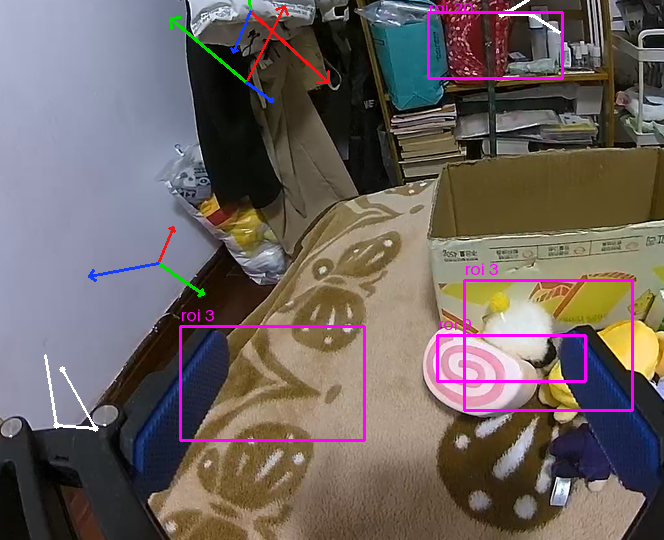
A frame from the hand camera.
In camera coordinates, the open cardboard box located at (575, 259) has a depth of 0.247 m.
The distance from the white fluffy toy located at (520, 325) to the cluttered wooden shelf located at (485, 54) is 0.895 m.
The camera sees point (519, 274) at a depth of 0.271 m.
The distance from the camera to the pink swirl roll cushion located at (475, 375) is 0.253 m.
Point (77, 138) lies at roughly 0.832 m from the camera.
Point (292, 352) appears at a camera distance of 0.417 m.
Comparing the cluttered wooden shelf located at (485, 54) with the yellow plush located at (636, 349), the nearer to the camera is the yellow plush.
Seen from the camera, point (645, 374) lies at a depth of 0.185 m.
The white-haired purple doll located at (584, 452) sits 0.199 m from the camera.
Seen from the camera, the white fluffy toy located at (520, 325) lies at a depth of 0.265 m.
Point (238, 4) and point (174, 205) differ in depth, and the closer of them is point (238, 4).
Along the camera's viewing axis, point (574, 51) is 0.852 m out.
